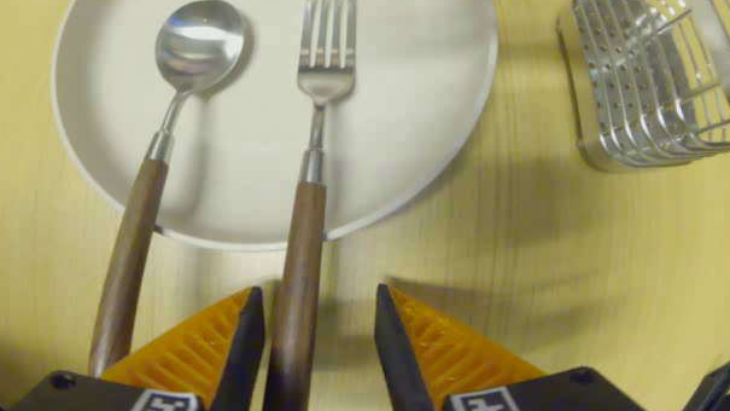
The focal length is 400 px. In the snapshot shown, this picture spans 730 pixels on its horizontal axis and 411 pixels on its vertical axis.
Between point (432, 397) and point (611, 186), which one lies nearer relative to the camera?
point (432, 397)

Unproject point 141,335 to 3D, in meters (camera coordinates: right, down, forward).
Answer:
(-0.104, 0.077, 0.160)

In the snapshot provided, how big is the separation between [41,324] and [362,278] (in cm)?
18.0

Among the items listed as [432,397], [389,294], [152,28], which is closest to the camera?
[432,397]

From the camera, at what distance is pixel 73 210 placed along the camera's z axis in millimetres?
163

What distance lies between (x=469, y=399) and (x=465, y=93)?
0.416ft

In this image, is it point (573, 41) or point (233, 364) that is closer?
point (233, 364)

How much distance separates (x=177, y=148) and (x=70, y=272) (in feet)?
0.319

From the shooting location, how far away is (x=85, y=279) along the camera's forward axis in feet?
0.524

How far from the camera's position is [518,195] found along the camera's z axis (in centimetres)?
17.4

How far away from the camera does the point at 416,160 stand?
0.153 metres

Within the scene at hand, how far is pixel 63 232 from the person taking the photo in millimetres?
161

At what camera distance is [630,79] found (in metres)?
0.121

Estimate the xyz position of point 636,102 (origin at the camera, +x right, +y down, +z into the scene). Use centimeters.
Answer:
(10.4, -3.9, 11.9)

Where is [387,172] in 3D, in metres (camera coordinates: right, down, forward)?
(0.009, -0.015, 0.156)

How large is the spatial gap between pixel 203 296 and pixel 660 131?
20.4cm

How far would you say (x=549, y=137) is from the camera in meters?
0.176

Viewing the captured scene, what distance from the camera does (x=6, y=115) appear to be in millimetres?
163

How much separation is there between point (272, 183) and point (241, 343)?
79mm

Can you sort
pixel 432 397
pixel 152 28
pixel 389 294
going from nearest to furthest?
pixel 432 397 → pixel 389 294 → pixel 152 28

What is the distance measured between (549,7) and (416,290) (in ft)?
0.607

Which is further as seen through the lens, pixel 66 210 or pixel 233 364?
pixel 66 210

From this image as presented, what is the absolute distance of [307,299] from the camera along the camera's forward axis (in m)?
0.121
